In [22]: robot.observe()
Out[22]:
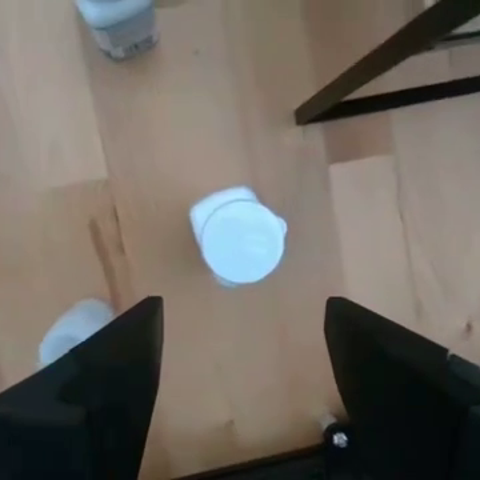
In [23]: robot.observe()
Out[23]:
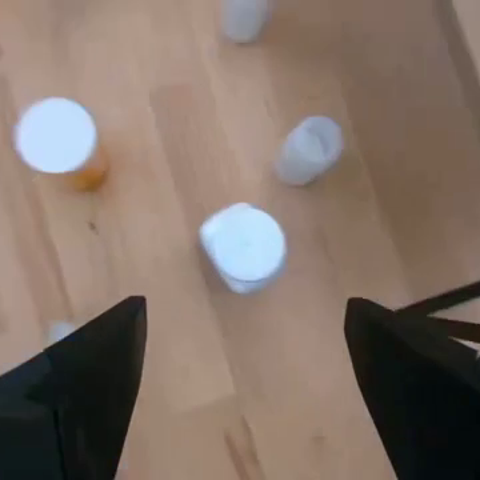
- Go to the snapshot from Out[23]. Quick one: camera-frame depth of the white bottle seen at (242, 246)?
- 22.9 cm
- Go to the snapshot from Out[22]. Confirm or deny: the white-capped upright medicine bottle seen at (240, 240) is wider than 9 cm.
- No
